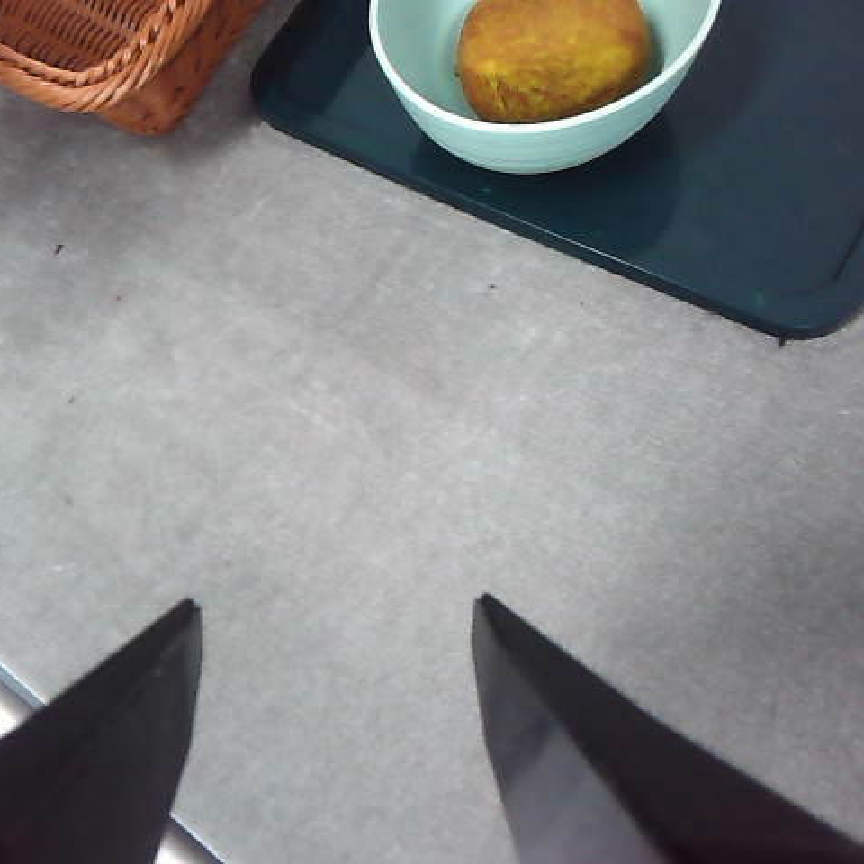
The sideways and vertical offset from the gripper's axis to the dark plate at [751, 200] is 15.4 centimeters right and 4.2 centimeters up.
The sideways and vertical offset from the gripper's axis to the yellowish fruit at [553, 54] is 7.8 centimeters right and 9.1 centimeters up.
